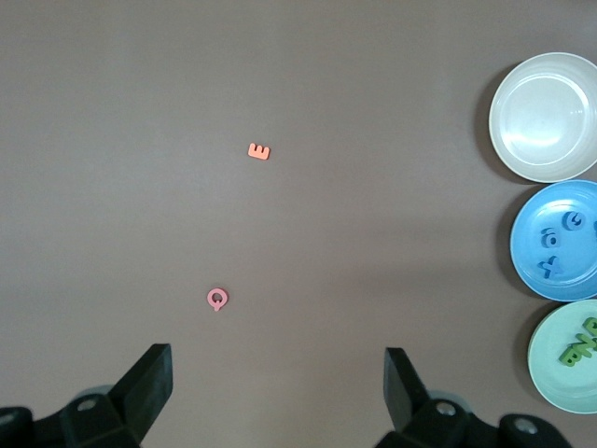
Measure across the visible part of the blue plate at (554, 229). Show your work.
Actual size ≈ 18.6 cm
Edges: (553, 184), (553, 299)
Size in the image = 299 − 184 = 115 px
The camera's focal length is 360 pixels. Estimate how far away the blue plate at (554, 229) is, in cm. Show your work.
Distance = focal length × actual size ÷ size in the image = 360 × 18.6 ÷ 115 = 58.2 cm
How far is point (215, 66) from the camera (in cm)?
57.7
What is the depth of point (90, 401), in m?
0.105
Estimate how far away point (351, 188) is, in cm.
59.4
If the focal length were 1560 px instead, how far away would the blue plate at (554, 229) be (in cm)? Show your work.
Distance = focal length × actual size ÷ size in the image = 1560 × 18.6 ÷ 115 = 252.3 cm
